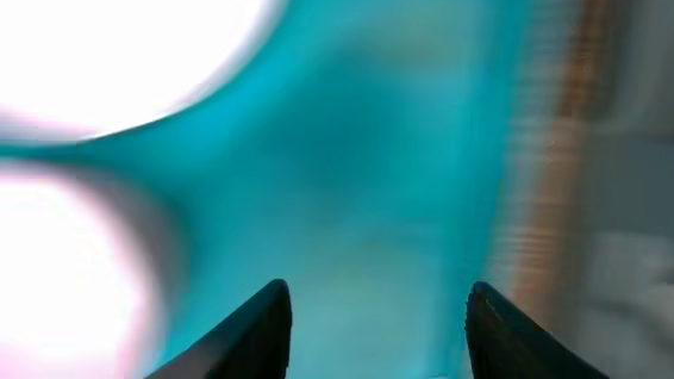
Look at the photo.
### Please say distance from gripper finger tip until the large plate located at x=119, y=22. (Unit: cm)
17.0 cm

### Identify whether the smaller plate located at x=60, y=272 is left or right of the gripper in the image.
left

### Question for the scene: gripper goes 11 cm ahead in its facing direction — is the smaller plate located at x=60, y=272 still beyond it?
no

